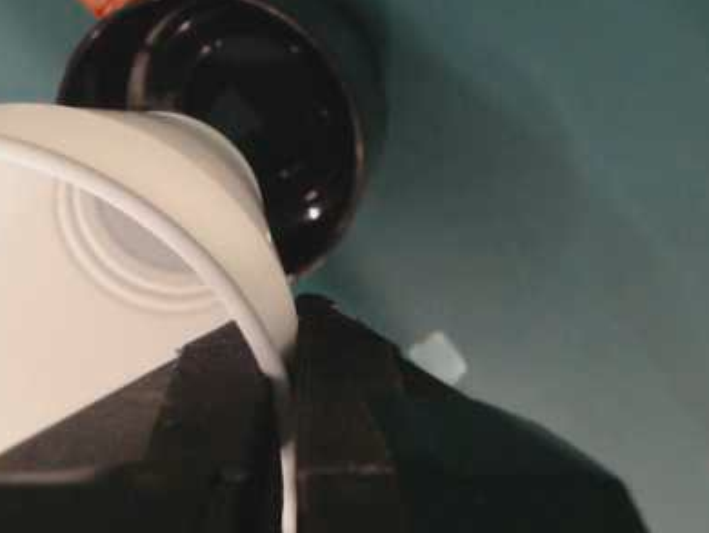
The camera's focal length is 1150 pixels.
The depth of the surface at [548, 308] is 322 mm.
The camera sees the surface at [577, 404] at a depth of 330 mm.
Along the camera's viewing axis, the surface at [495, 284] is 322 mm out.
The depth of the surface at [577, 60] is 301 mm.
